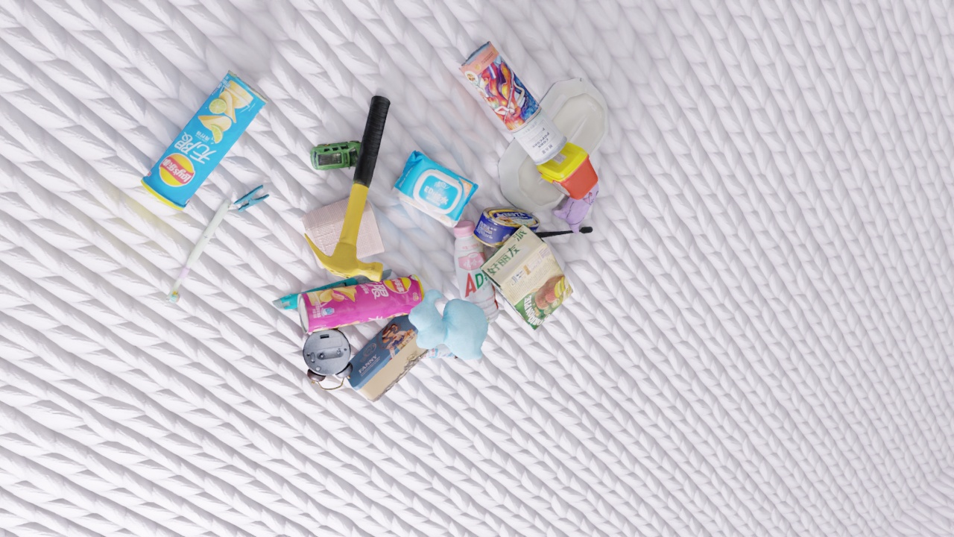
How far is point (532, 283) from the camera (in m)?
1.24
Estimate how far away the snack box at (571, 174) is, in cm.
122.4
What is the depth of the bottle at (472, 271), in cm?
127.4
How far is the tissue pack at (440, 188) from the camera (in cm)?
118.6
